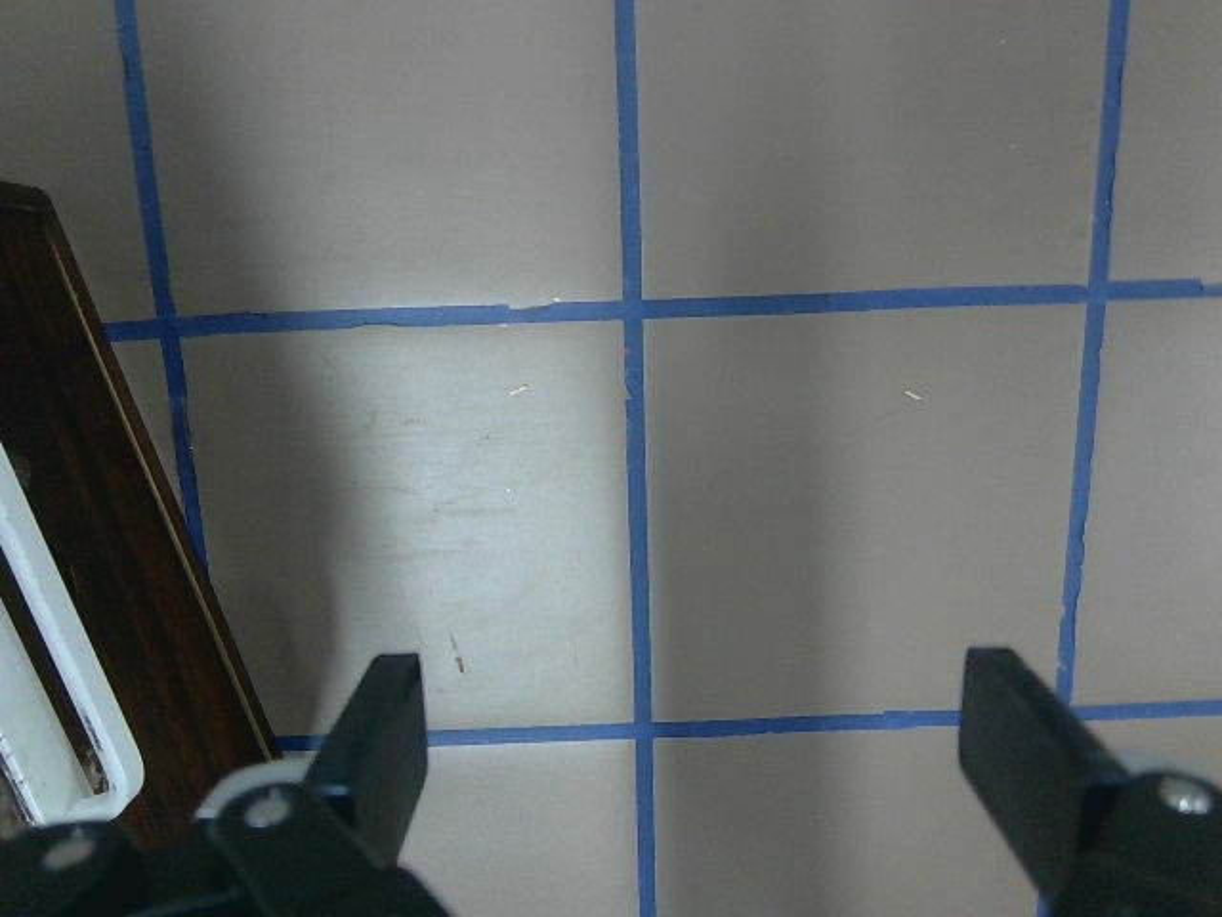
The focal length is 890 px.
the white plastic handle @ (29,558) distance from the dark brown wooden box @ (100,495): 107 millimeters.
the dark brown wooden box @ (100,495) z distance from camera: 410 millimeters.
